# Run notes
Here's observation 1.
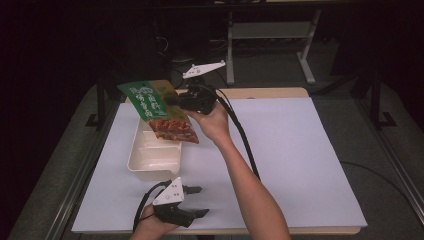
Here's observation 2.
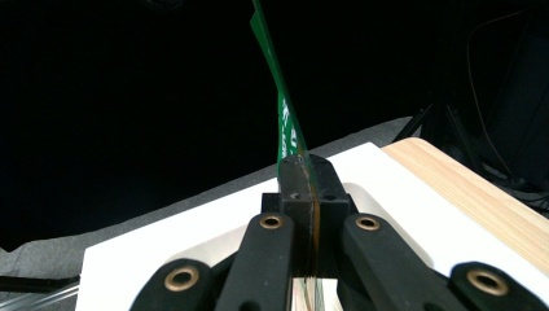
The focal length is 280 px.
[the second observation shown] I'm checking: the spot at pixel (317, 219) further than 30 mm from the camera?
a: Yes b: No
a: Yes
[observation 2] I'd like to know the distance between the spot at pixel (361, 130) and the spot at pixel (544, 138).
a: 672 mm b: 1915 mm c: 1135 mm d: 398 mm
a: 672 mm
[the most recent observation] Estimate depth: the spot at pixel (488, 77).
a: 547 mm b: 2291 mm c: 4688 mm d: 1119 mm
d: 1119 mm
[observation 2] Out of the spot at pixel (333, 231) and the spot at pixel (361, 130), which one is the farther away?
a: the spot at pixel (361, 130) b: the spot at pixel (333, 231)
a: the spot at pixel (361, 130)
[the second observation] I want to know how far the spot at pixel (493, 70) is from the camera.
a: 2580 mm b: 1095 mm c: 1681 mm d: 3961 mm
b: 1095 mm
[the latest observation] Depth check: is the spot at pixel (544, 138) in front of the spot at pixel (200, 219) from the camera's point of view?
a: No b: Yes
a: No
